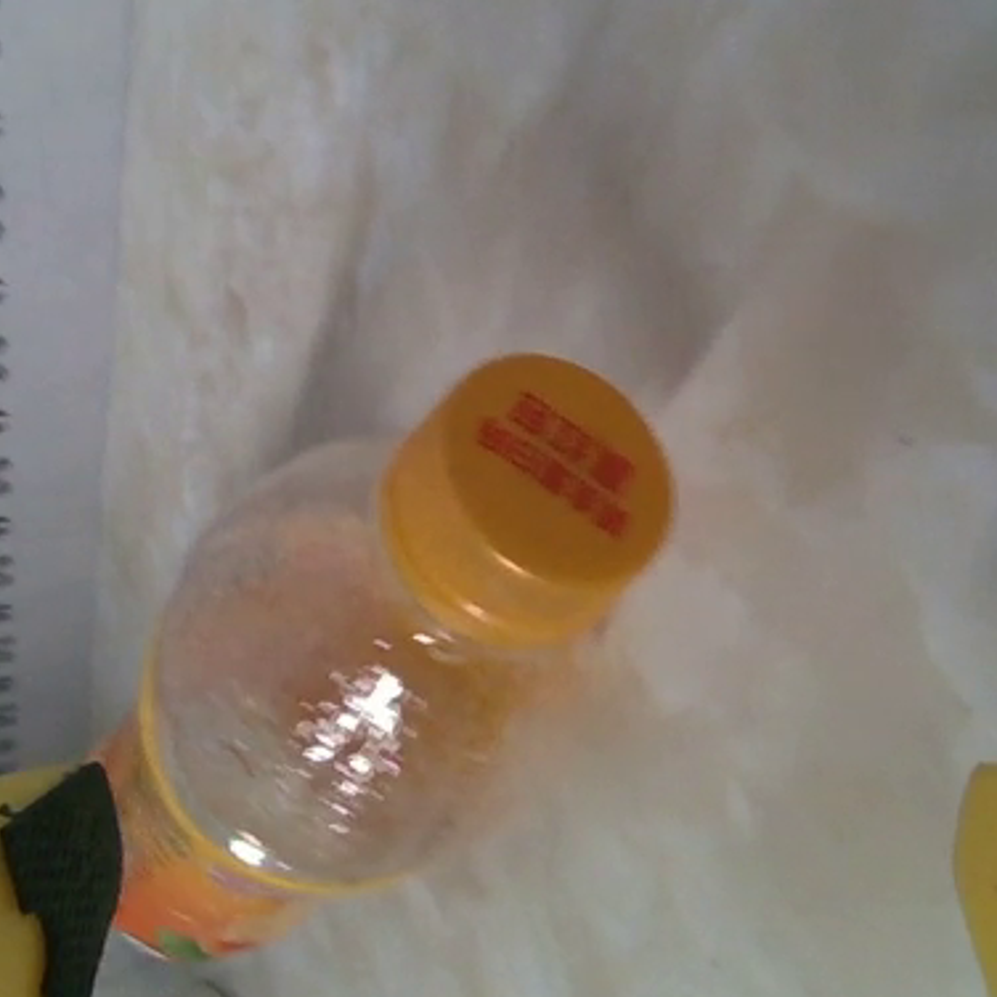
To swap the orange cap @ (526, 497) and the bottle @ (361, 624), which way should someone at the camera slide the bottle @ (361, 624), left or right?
Right.
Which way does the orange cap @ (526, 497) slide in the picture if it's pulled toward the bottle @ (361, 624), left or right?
Left.
